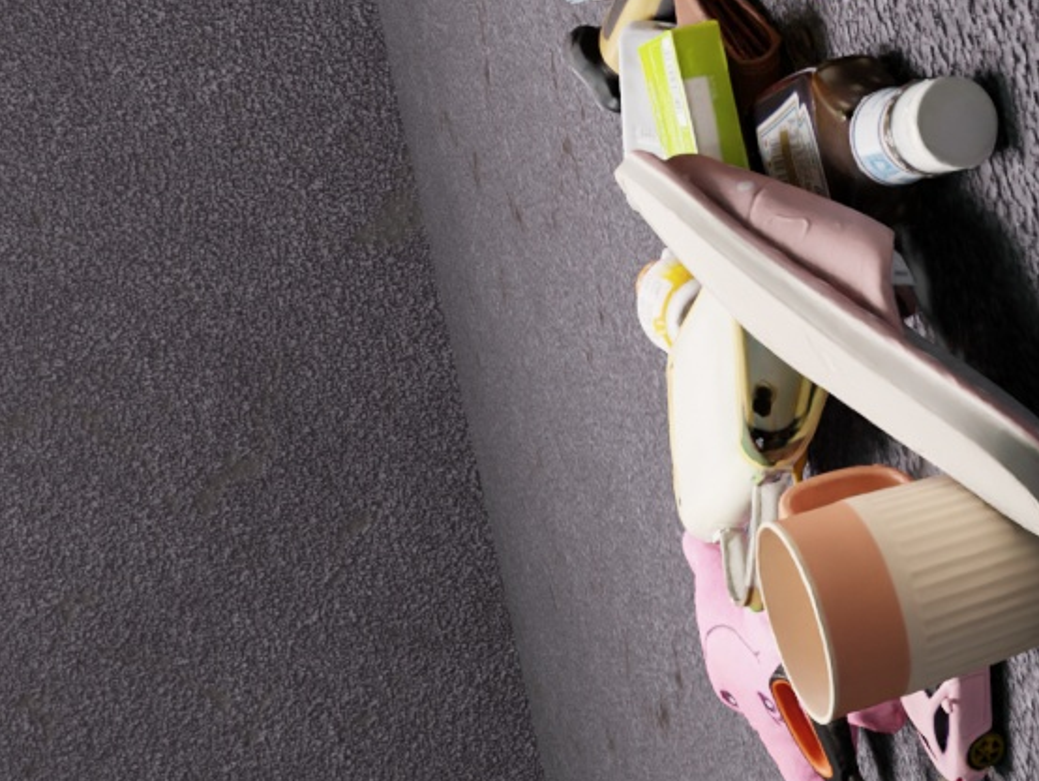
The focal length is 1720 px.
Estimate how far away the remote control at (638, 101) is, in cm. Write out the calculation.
Edge pixels: (641, 19), (629, 164)
Physical size across the view ≈ 8.6 cm
Apparent size = √((641 − 629)² + (164 − 19)²) = 145 px
Distance from the camera = focal length × physical size / apparent size = 1720 × 8.6 / 145 = 102.0 cm
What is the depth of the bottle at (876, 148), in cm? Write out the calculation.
Edge pixels: (755, 104), (987, 160)
Physical size across the view ≈ 10.2 cm
Apparent size = √((987 − 755)² + (160 − 104)²) = 239 px
Distance from the camera = focal length × physical size / apparent size = 1720 × 10.2 / 239 = 73.4 cm
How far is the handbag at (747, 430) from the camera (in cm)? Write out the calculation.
Edge pixels: (698, 292), (756, 606)
Physical size across the view ≈ 16.9 cm
Apparent size = √((756 − 698)² + (606 − 292)²) = 319 px
Distance from the camera = focal length × physical size / apparent size = 1720 × 16.9 / 319 = 91.1 cm
